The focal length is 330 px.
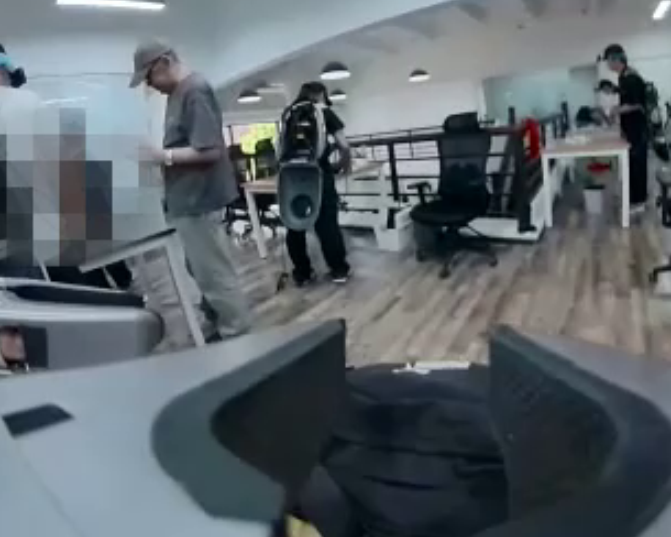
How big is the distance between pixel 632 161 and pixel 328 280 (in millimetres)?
2974

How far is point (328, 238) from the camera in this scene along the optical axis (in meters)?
2.56

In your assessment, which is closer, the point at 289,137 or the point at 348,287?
the point at 289,137

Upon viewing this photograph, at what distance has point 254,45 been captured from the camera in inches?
147.65

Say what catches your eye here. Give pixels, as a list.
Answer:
- backpack (423,456)

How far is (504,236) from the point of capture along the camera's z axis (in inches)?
102.15

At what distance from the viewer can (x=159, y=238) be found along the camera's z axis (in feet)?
5.61

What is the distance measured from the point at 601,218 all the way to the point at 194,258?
3396mm

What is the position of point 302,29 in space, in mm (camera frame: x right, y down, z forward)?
(-506, -2605, 3141)

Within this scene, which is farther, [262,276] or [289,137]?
[262,276]

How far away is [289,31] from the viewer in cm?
328.5

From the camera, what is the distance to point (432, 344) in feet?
5.79

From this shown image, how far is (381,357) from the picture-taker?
1.78 metres

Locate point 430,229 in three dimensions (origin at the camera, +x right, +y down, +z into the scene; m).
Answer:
(0.815, -0.314, 2.825)

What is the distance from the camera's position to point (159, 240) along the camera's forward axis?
1706mm

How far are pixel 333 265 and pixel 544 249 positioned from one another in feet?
5.56

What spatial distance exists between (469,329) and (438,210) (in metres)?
0.99
